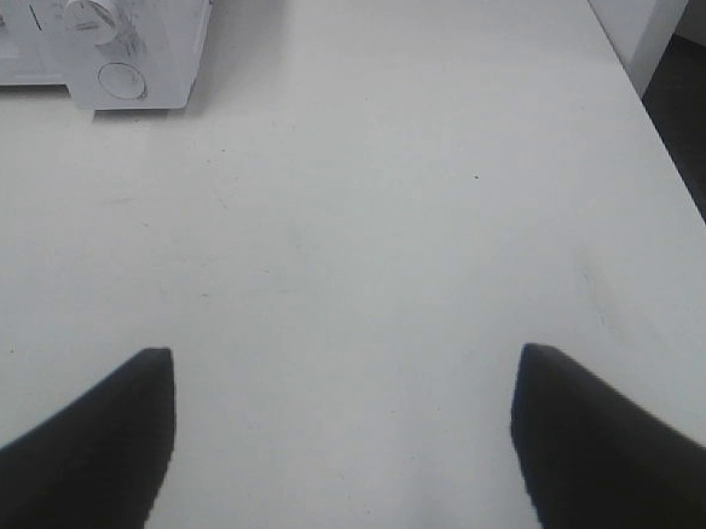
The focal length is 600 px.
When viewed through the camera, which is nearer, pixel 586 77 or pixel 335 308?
pixel 335 308

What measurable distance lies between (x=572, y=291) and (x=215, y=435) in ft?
0.818

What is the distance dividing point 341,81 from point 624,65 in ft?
0.893

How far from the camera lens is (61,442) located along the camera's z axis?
82 mm

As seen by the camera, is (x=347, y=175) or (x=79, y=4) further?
(x=347, y=175)

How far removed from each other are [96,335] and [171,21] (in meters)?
0.243

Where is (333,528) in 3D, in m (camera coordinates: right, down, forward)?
(-0.011, 0.138, 0.326)

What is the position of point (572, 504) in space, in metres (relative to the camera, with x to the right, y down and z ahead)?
(0.035, 0.038, 0.099)

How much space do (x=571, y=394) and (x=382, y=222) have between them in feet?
1.174

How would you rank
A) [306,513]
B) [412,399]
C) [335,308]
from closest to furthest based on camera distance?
[306,513] → [412,399] → [335,308]

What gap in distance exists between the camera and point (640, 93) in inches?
23.52

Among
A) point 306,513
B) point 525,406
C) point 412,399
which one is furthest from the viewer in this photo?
point 412,399

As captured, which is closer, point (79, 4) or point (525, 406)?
point (525, 406)

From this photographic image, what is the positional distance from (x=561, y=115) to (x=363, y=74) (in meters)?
0.183

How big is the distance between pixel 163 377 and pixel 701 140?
1.676 m

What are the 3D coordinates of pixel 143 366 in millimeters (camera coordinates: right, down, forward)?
(-36, 18, 105)

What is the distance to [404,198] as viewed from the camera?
1.532 feet

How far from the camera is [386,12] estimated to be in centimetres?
62.9

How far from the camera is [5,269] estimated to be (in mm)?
425

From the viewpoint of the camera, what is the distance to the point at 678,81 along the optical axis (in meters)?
1.636

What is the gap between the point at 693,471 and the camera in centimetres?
7.7

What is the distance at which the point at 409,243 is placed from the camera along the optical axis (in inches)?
17.32

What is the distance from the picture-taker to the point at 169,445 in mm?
114
